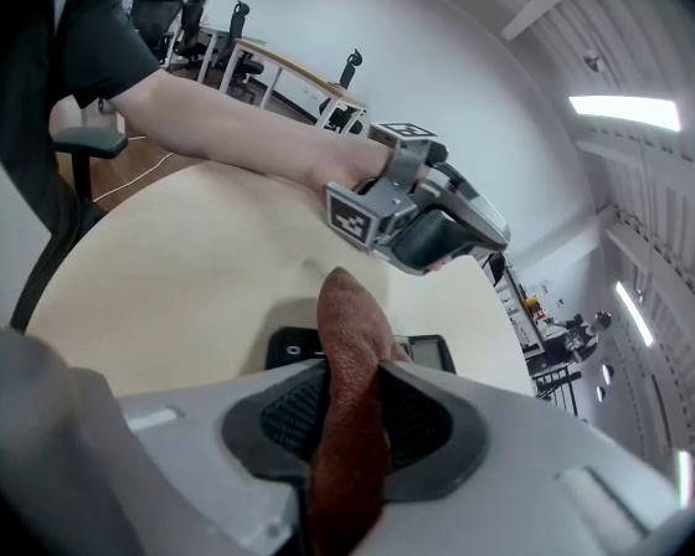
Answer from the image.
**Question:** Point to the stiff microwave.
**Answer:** not in view

